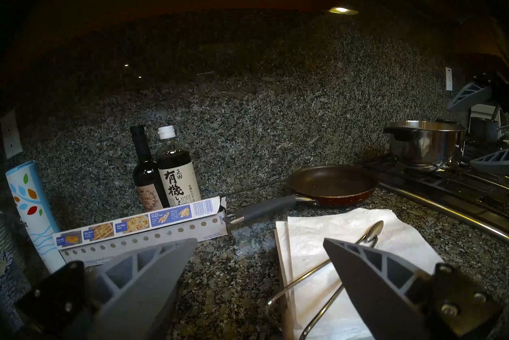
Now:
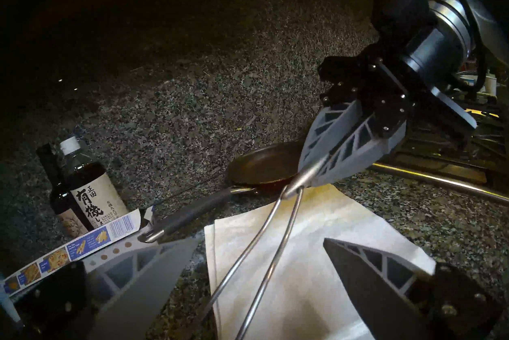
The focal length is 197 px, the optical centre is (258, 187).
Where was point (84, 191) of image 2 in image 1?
[173, 172]
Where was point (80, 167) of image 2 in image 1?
[172, 152]
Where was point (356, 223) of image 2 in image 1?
[409, 245]
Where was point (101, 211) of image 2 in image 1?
[182, 192]
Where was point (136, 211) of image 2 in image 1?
[217, 197]
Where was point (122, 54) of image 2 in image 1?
[218, 63]
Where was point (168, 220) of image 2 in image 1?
[246, 210]
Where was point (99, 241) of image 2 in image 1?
[182, 215]
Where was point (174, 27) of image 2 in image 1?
[264, 47]
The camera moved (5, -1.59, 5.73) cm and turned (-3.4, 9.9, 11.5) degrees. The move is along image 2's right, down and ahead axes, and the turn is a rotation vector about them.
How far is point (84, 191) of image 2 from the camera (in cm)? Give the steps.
Same point in image 1: (173, 172)
Lens distortion: too large to triangulate
Depth: about 27.5 cm
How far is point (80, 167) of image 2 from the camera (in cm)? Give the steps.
Same point in image 1: (172, 152)
Lens distortion: too large to triangulate
Depth: about 27.3 cm
